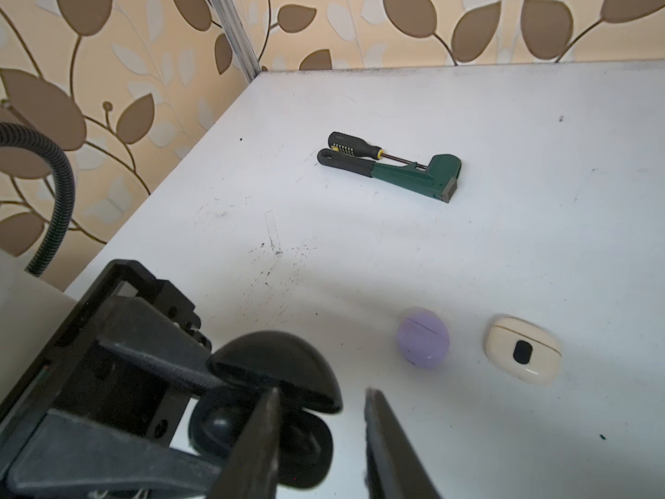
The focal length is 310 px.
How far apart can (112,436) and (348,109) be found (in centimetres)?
57.9

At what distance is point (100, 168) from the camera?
56.8 centimetres

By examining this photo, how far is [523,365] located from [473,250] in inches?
4.86

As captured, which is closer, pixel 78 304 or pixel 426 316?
pixel 78 304

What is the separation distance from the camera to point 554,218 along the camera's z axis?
0.361 m

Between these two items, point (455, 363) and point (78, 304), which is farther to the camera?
point (455, 363)

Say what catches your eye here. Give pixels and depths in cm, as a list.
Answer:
- black-handled screwdriver (352, 145): 48.4 cm
- white tabletop (541, 211): 36.9 cm
- small round lilac plastic case (423, 337): 32.1 cm

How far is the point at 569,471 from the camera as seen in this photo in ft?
0.813

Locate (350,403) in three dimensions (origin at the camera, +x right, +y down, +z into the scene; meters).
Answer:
(0.017, 0.137, 0.309)

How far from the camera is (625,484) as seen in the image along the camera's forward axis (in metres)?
0.237

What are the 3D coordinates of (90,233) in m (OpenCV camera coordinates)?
(-0.469, -0.030, 0.580)

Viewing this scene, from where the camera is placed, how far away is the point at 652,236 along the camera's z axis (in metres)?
0.324

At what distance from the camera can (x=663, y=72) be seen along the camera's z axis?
1.446ft

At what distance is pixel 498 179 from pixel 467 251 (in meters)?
0.113

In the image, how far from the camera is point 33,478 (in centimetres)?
9.9

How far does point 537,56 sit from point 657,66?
0.151 m

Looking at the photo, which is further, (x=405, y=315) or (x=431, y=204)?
(x=431, y=204)

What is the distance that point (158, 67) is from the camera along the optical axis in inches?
24.30
